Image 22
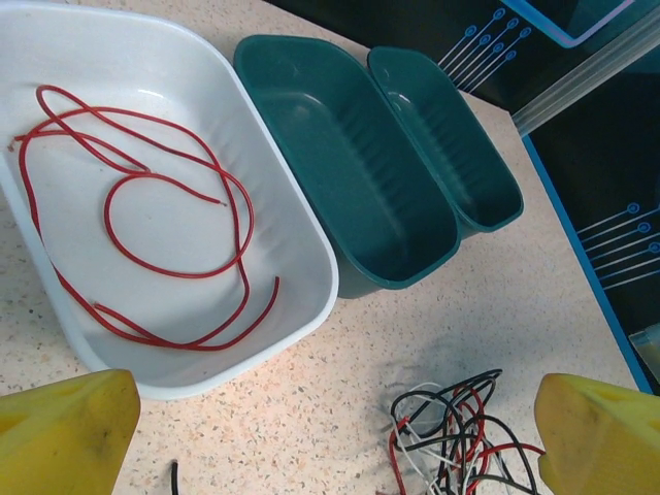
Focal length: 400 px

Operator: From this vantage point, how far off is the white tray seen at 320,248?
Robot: 28.0 centimeters.
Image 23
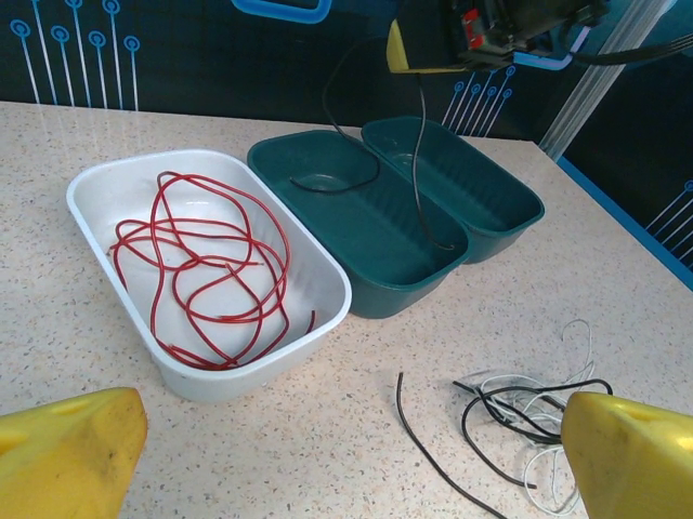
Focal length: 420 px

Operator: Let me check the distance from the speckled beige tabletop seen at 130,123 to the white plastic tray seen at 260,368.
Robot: 41.8 centimeters.
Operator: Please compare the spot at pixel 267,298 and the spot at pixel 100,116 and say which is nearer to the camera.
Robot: The spot at pixel 267,298.
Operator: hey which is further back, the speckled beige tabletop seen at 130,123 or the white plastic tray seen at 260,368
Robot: The speckled beige tabletop.
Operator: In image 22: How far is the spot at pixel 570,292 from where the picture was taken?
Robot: 60.8 centimeters.
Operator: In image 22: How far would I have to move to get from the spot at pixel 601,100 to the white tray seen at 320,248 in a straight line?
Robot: 71.7 centimeters.
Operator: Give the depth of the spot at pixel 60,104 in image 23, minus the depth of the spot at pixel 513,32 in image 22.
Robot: -9.7 centimeters.
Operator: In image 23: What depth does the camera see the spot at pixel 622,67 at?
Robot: 74.8 centimeters.
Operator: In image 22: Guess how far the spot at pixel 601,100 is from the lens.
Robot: 72.0 centimeters.
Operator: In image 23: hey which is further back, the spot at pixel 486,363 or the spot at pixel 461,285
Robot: The spot at pixel 461,285.
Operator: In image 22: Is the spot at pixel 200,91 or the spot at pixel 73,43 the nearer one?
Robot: The spot at pixel 73,43.
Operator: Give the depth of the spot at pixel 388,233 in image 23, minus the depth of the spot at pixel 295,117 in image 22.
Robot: 9.8 centimeters.
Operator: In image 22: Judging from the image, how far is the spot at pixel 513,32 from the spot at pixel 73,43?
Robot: 61.6 centimeters.
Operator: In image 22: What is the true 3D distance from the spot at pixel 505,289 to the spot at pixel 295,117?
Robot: 33.3 centimeters.
